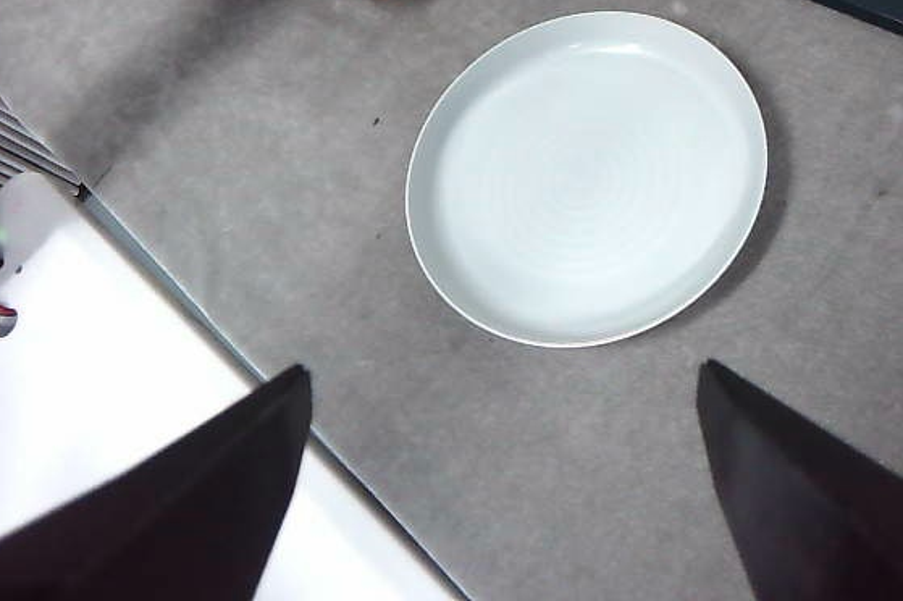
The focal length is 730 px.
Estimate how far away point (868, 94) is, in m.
0.349
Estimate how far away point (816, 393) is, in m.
0.308
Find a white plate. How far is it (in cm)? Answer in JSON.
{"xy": [590, 163], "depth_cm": 38.2}
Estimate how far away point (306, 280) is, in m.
0.419
